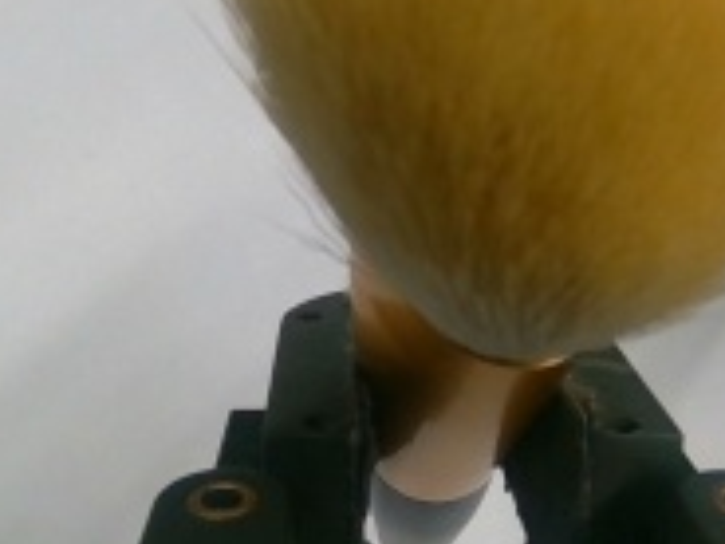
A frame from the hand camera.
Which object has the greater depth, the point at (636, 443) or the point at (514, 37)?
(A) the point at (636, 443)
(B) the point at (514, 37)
(A) the point at (636, 443)

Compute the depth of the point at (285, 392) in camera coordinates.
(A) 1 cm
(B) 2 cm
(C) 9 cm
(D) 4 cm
(C) 9 cm

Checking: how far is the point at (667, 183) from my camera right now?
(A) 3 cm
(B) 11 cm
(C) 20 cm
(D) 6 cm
(D) 6 cm

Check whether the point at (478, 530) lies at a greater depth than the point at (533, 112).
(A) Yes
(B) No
(A) Yes

